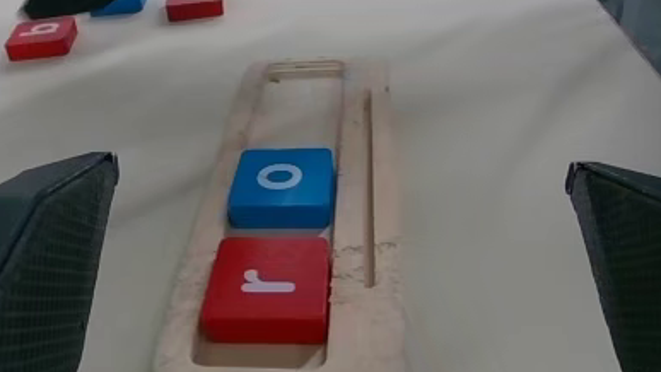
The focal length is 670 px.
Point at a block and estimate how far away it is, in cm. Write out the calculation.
Pixel: (267, 296)
Opposite edges: (207, 290), (328, 290)
Size in pixels = 328 - 207 = 121 px
Real size ~ 3.0 cm
Distance = focal length * real size / size in pixels = 670 * 3.0 / 121 = 16.6 cm
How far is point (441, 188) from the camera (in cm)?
21.6
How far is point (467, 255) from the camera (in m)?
0.190
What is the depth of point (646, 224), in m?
0.082
